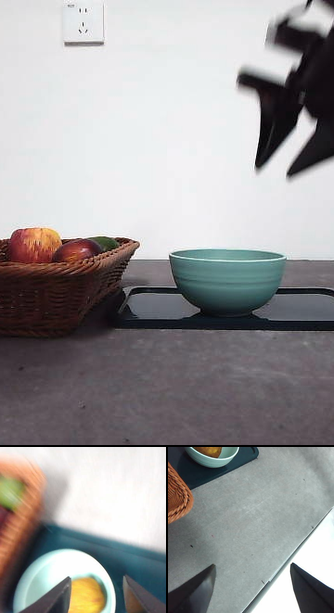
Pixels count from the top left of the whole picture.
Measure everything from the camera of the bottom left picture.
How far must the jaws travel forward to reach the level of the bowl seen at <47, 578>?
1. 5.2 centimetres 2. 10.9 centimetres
2.
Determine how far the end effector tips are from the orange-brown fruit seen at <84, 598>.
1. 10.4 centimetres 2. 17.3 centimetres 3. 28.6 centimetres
1.
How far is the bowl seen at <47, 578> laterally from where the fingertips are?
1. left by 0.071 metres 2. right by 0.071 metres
1.
